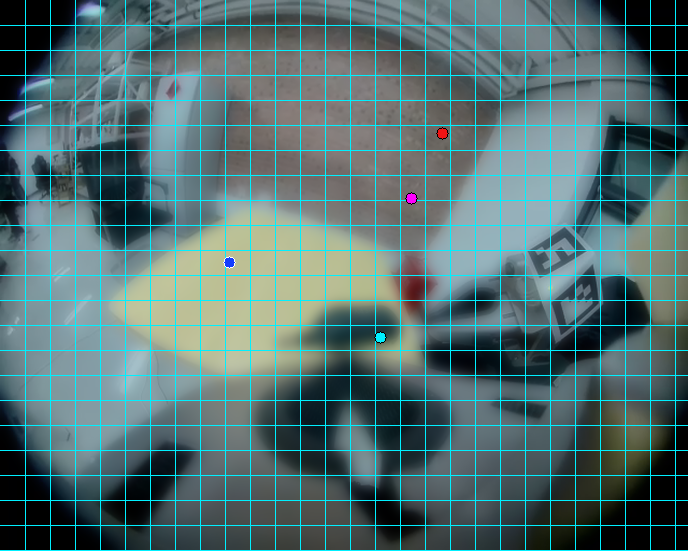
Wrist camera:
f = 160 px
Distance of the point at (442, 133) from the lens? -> 1.149 m
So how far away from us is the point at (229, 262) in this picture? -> 0.310 m
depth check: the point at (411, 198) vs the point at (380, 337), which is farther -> The point at (411, 198)
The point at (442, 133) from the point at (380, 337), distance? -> 1.922 m
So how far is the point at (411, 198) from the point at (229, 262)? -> 1.735 m
